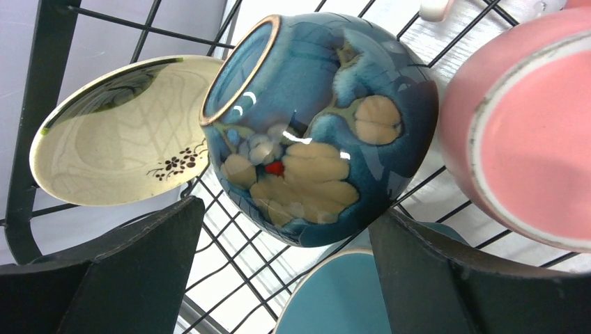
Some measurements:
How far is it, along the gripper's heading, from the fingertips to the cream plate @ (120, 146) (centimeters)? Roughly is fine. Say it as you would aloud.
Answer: Seven centimetres
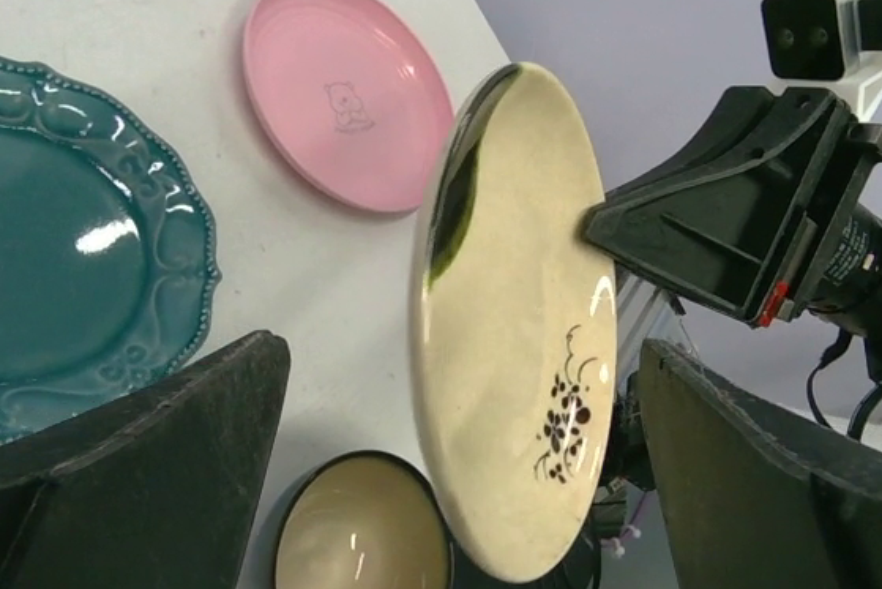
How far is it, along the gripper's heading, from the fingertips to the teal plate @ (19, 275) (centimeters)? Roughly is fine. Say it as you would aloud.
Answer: Thirteen centimetres
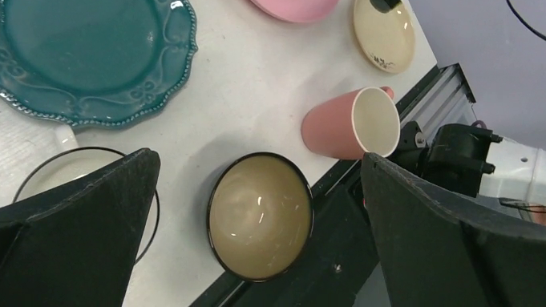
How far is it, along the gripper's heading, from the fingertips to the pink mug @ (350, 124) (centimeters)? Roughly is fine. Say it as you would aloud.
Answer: Fifteen centimetres
